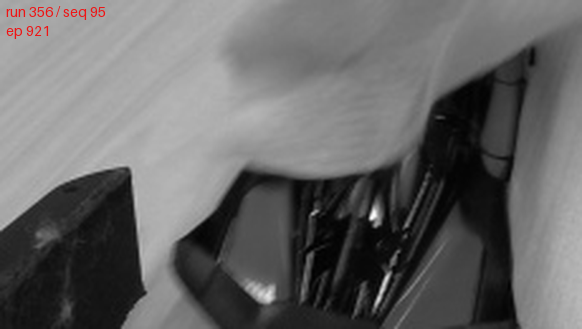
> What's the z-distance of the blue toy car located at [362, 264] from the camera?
11.3 cm
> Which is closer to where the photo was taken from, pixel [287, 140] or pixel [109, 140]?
pixel [287, 140]
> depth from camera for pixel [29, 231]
7.4 cm
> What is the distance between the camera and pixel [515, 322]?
9.9 cm
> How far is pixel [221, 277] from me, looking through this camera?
11.1 cm
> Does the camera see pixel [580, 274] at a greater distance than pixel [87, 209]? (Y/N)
Y
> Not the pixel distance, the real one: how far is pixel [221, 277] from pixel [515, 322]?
5.7 cm
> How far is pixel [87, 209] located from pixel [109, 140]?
10.5 cm
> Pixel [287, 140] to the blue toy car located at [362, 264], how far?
3.4 cm
